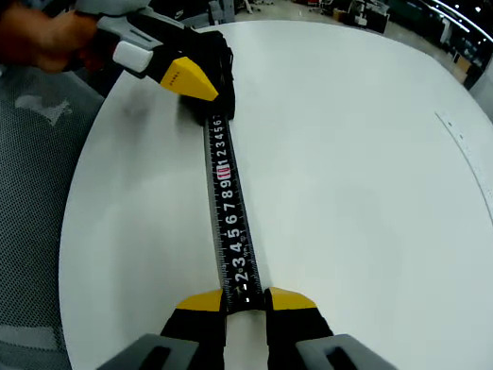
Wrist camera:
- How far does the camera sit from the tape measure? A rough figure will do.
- 11 cm
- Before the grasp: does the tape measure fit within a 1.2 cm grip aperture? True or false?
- False
